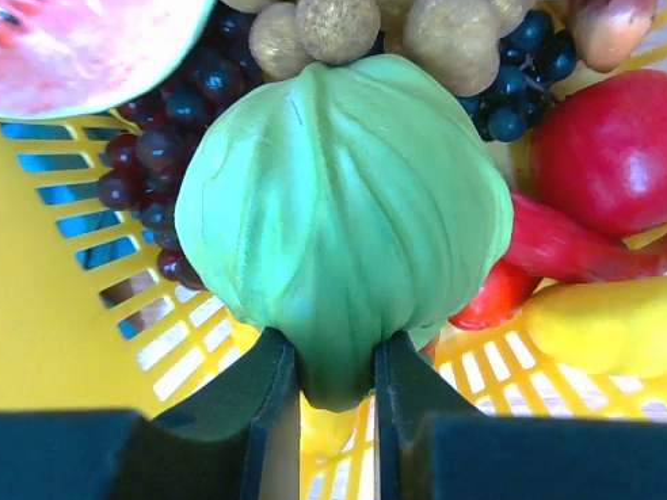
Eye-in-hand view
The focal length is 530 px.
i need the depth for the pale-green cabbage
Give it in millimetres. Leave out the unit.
107
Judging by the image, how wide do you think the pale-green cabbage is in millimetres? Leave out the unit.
74
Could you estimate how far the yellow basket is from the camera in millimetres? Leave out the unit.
179
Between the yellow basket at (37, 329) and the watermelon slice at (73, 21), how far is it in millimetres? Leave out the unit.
107
